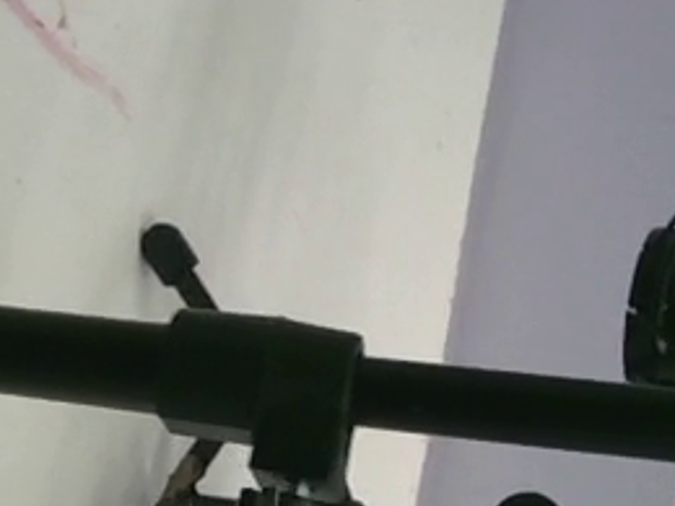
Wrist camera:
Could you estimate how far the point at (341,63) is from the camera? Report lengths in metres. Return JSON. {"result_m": 0.531}
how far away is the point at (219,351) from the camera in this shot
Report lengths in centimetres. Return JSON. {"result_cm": 16.5}
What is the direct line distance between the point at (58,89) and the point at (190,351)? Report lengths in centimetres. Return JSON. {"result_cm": 19.8}
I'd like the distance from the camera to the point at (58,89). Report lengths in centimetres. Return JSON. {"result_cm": 33.8}
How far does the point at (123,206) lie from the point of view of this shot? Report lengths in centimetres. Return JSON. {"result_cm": 36.7}
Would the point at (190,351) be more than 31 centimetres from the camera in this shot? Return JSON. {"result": false}
